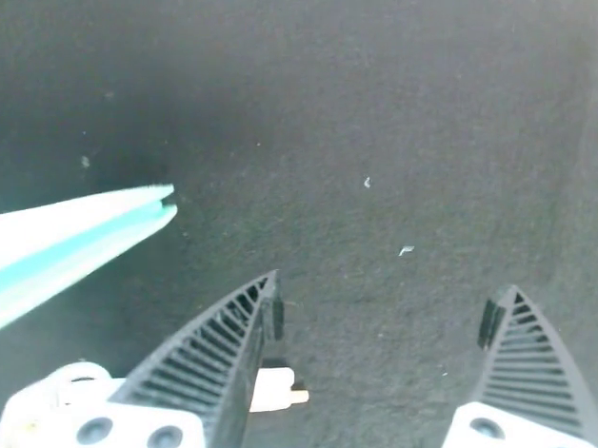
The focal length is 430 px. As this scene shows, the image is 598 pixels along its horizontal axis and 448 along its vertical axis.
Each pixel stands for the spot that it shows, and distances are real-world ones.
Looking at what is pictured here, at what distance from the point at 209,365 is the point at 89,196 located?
0.804 feet

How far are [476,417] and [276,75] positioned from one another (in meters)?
0.276

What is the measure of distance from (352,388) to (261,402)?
0.188ft

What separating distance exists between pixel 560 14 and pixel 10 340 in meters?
0.440

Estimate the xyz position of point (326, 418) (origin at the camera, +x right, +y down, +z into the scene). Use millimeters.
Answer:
(17, 120, 270)

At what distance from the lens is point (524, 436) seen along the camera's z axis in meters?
0.069

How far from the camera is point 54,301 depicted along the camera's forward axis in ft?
0.945

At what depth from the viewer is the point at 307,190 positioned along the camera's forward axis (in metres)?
0.294

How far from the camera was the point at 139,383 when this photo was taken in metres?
0.087

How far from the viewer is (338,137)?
0.299m

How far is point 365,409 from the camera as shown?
0.886 ft

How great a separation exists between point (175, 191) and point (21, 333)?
136 millimetres

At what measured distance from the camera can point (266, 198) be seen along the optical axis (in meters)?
0.294

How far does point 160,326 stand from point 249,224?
0.288 feet

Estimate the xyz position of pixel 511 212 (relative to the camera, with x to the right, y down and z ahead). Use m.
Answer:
(0.140, -0.008, 0.286)

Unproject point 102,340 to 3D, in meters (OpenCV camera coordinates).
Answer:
(-0.128, 0.076, 0.283)

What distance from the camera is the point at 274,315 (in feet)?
0.413

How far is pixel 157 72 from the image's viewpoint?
0.312 m
